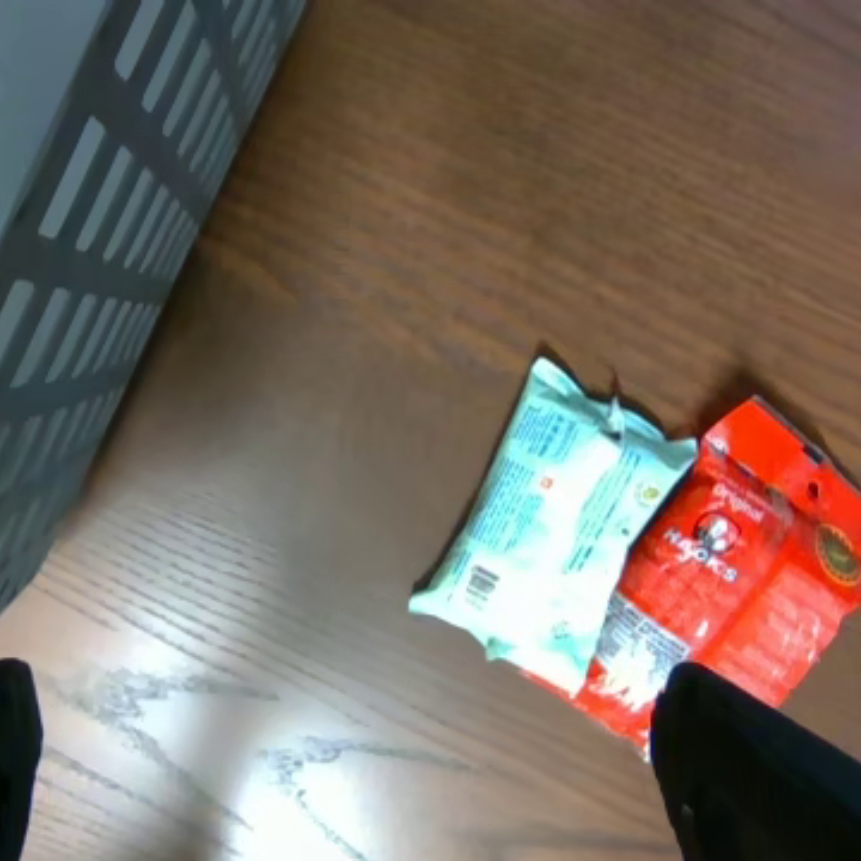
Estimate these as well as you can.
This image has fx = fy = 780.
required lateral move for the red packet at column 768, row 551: right
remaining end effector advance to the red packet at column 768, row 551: 20.7 cm
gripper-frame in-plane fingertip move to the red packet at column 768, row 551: 18.6 cm to the right, then 12.2 cm down
